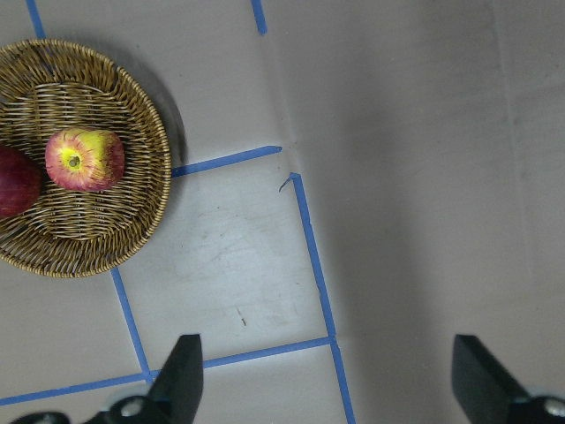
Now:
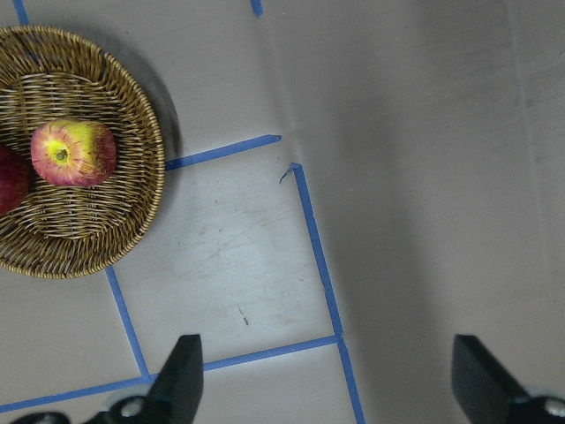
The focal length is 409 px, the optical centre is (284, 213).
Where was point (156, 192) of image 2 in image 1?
[162, 197]
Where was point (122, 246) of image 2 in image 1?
[128, 247]
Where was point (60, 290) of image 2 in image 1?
[67, 288]
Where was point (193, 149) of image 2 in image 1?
[198, 158]
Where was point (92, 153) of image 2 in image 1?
[103, 160]
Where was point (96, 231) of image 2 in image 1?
[103, 233]
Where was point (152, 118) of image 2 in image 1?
[160, 129]
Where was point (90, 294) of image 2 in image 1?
[96, 293]
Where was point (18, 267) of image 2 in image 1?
[28, 266]
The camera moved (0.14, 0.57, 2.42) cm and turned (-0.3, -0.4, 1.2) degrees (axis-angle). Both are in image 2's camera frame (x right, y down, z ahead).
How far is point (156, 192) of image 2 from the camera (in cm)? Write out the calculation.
Same point in image 1: (162, 197)
Lens distortion: small
Corrected for the turn = (162, 197) rotated by (0.3, 0.4, -1.2) degrees = (165, 197)
Parallax in x = 165 - 156 = 9 px, too small to triangulate
Depth ≈ 40.9 cm
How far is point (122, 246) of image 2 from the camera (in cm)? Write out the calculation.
Same point in image 1: (128, 247)
Lens distortion: small
Corrected for the turn = (128, 247) rotated by (0.3, 0.4, -1.2) degrees = (132, 248)
Parallax in x = 132 - 122 = 10 px
Pixels from centre = 132 - 284 = -152 px
Depth = (focal length × move right - pixels from centre × move ahead) / parallax = (409 × 0.14 - (-152) × 2.42) / 10 = (57.26 - (-367.84)) / 10 = 425.1 / 10 = 42.5 cm
